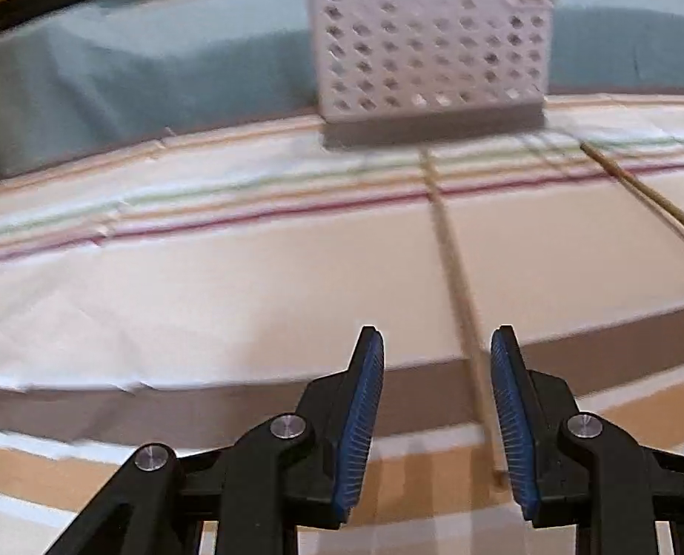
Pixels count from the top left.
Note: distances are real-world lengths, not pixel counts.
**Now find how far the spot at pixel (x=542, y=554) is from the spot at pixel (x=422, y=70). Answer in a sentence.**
A string stretched from the spot at pixel (x=422, y=70) to the spot at pixel (x=542, y=554) would measure 30.7 cm.

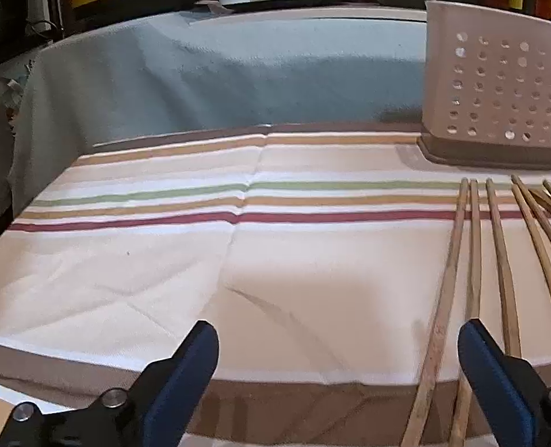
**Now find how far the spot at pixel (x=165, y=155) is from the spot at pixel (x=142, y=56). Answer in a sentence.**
A string stretched from the spot at pixel (x=142, y=56) to the spot at pixel (x=165, y=155) would measure 25.8 cm.

